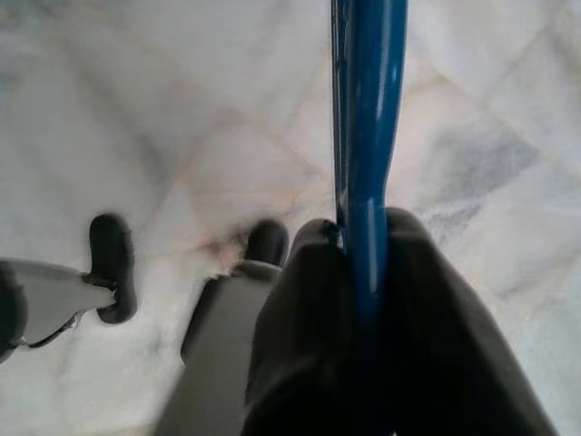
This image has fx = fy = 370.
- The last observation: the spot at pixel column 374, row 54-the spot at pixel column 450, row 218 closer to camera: the spot at pixel column 374, row 54
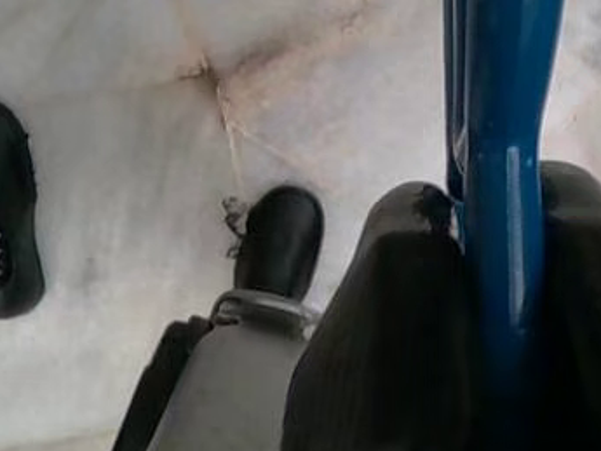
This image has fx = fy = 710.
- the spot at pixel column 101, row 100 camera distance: 64.2 cm
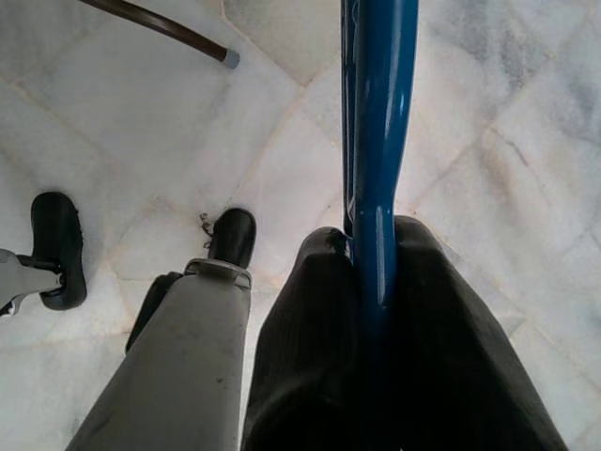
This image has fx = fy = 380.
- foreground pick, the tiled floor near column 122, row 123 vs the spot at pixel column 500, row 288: the tiled floor near column 122, row 123
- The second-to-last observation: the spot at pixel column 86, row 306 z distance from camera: 68.6 cm
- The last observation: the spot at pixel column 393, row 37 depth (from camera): 6.0 cm
